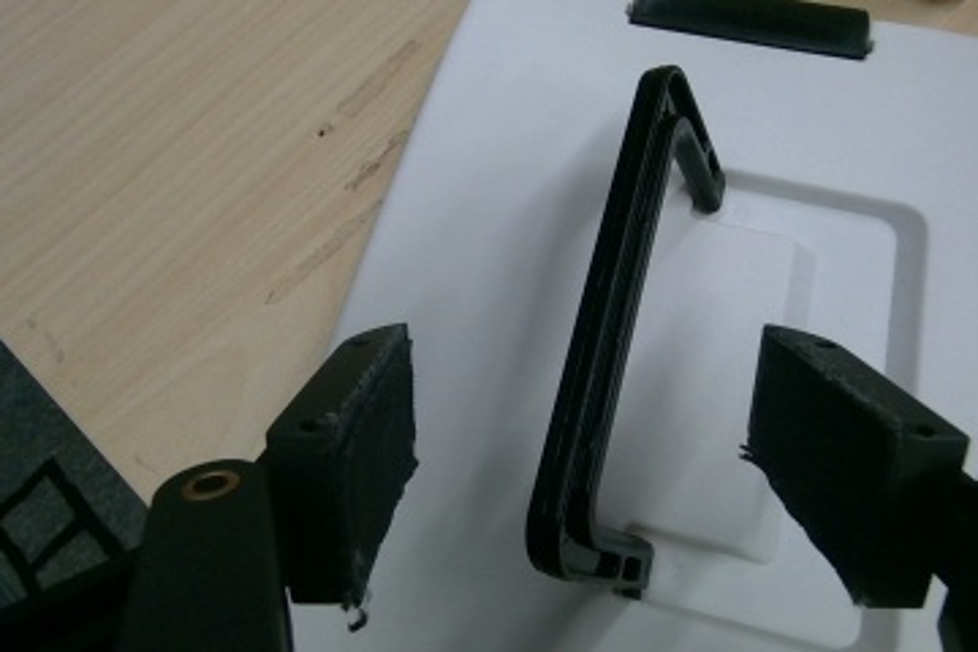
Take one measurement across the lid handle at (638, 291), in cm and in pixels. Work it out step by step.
Actual span ≈ 10.6 cm
Opposite edges: (581, 579), (683, 72)
Apparent span = √((683 − 581)² + (579 − 72)²) = 517 px
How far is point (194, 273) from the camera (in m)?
0.192
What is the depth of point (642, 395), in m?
0.145
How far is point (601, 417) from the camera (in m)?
0.105
